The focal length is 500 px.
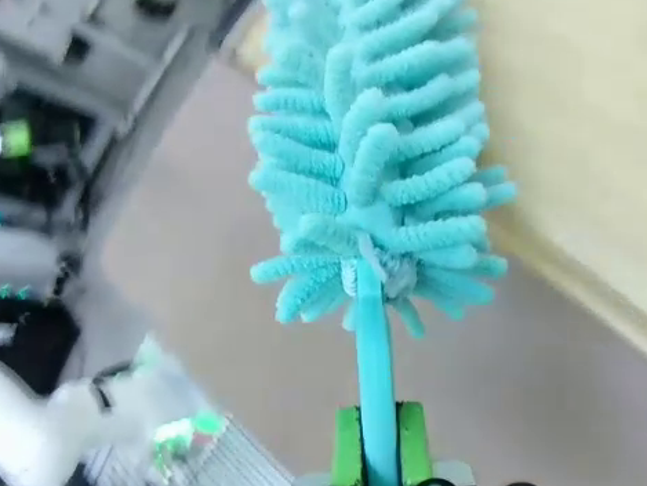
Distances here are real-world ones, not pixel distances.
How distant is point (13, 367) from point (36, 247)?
57.9 cm

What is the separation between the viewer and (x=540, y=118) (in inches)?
7.69

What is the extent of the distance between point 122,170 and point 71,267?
0.542 m

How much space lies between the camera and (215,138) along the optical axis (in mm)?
733

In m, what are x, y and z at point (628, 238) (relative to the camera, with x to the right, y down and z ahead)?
(0.122, -0.004, 0.174)

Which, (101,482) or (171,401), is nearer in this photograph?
(171,401)

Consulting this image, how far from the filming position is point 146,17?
2380 mm

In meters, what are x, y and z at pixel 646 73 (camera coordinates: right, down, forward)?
(0.137, -0.077, 0.175)

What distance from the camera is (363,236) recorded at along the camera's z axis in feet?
0.467

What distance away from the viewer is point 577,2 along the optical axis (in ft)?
0.629

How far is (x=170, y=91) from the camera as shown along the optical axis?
7.397 feet

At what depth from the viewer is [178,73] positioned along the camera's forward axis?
2.259 metres

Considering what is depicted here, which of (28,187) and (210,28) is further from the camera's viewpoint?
(210,28)

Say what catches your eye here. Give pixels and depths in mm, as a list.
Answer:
- board (644,152): 173 mm

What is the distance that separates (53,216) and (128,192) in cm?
41.8

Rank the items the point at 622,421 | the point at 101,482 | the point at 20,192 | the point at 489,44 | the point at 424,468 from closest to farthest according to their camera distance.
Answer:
the point at 424,468, the point at 489,44, the point at 622,421, the point at 101,482, the point at 20,192

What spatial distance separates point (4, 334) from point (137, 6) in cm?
182.3

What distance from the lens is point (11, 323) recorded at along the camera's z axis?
185.2 cm
